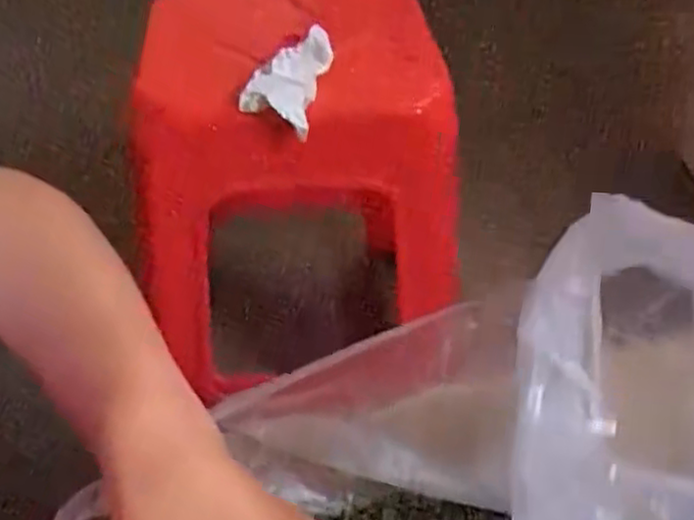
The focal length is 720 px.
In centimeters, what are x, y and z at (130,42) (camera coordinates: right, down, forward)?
(-16.9, -17.0, 56.4)

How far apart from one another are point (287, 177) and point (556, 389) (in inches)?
17.54

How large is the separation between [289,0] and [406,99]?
0.20m

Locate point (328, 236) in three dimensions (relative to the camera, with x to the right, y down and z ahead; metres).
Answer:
(-0.017, -0.022, 0.664)

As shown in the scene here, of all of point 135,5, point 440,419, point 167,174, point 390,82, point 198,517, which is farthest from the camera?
point 167,174

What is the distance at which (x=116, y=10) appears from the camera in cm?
54.6

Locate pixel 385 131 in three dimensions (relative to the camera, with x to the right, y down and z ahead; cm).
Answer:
(3.3, -10.8, 60.8)

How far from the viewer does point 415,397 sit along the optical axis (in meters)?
0.31

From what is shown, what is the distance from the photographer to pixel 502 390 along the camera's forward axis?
0.29m

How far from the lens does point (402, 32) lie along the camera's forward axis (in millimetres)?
581

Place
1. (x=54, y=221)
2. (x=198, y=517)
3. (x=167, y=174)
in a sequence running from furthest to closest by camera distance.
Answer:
(x=167, y=174) → (x=54, y=221) → (x=198, y=517)

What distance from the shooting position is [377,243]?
654 millimetres

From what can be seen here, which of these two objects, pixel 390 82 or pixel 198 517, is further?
pixel 390 82

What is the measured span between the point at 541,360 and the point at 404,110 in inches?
15.92

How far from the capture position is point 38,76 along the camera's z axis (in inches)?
23.73

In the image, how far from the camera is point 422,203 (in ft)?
2.05

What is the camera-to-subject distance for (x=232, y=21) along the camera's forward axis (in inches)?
27.84

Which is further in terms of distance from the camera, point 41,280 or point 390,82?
point 390,82

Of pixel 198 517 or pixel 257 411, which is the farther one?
pixel 257 411

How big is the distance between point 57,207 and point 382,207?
332 mm

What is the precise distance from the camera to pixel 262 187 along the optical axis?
651 millimetres

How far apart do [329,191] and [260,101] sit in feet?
0.33

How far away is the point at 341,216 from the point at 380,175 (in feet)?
0.19
